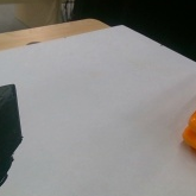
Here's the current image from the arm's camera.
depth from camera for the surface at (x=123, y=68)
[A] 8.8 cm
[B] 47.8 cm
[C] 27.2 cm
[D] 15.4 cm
B
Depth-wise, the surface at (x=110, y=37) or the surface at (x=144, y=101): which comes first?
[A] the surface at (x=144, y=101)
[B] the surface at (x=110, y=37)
A
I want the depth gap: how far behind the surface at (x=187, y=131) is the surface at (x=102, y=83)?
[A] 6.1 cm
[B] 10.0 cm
B
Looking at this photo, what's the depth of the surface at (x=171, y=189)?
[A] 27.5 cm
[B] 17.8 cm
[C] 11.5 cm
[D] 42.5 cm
A
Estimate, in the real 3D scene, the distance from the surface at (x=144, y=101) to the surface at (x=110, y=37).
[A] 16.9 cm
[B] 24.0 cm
B
